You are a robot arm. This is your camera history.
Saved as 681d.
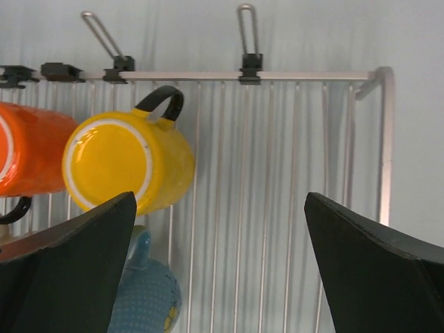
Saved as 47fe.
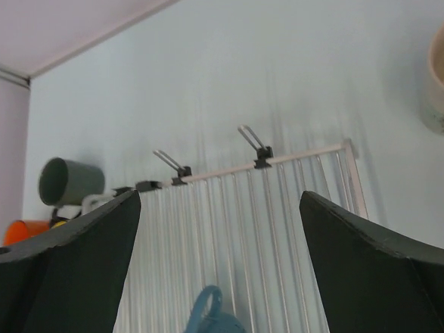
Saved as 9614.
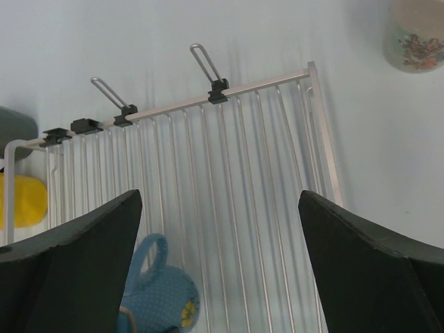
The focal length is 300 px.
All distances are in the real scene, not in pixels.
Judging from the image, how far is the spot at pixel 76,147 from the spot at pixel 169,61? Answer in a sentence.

The estimated distance from the spot at pixel 169,61 to the spot at pixel 76,147 is 20.6 centimeters.

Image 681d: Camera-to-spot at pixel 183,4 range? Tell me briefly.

The depth of the spot at pixel 183,4 is 33.5 centimeters.

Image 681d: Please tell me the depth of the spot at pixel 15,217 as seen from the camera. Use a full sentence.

The distance between the camera and the spot at pixel 15,217 comes out to 30.2 centimeters.

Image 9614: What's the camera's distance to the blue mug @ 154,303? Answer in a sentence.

The blue mug @ 154,303 lies at roughly 27.2 centimeters from the camera.

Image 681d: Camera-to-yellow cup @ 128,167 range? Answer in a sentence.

The picture puts the yellow cup @ 128,167 at a depth of 21.5 centimeters.

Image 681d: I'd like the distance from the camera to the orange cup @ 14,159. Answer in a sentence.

The orange cup @ 14,159 lies at roughly 23.4 centimeters from the camera.

